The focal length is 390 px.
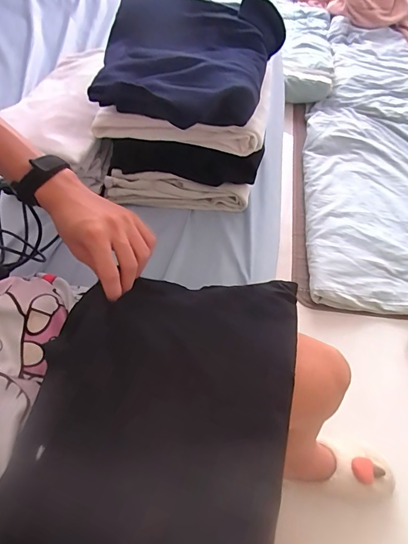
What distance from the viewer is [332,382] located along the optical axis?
18.31 inches

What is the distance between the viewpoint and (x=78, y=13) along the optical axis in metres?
1.031

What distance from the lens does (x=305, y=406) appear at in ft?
1.537

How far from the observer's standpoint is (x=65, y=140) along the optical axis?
0.598 m

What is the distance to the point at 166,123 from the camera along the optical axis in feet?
1.785

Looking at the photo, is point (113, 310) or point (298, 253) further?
point (298, 253)

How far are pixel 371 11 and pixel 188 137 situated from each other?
162.1 cm

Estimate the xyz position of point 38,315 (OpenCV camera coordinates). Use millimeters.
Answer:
(-190, 50, 445)

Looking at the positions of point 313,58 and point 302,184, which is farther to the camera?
point 313,58

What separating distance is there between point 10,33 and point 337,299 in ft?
3.683

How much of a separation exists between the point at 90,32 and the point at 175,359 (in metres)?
0.947

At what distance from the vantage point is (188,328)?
0.436 m

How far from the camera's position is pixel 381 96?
145.3cm

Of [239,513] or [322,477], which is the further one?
[322,477]

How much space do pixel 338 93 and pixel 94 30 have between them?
908 millimetres

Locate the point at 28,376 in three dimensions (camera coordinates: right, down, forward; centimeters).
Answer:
(-19.1, 11.4, 42.3)

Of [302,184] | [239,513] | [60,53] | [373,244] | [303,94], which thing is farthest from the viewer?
[303,94]

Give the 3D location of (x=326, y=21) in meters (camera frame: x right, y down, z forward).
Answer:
(0.535, -1.094, 1.686)

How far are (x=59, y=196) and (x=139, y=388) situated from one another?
23.1 cm

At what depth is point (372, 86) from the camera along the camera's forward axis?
147.8 centimetres

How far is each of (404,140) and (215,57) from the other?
1099mm

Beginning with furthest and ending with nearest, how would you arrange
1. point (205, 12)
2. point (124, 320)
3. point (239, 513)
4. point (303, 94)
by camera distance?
point (303, 94)
point (205, 12)
point (124, 320)
point (239, 513)

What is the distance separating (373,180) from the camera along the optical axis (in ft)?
4.194
